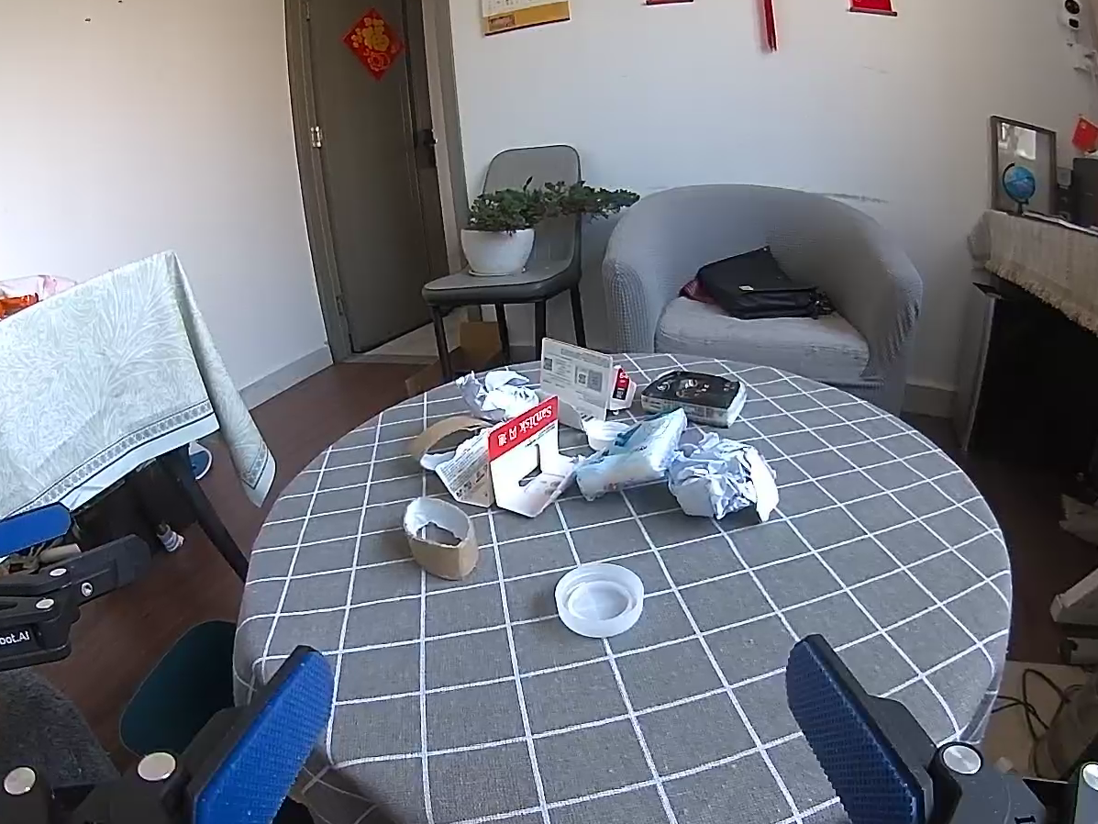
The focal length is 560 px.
- estimated 3D distance, the grey checked cloth at (511, 771) to the white plastic lid at (603, 597) (inches): 3.9
- the white plastic lid at (603, 597) width (real) (inches): 1.6
- closer one (the grey checked cloth at (511, 771), the package at (638, 456)): grey checked cloth
- sensor-to-white plastic lid at (603, 597) distance (inches): 10.3
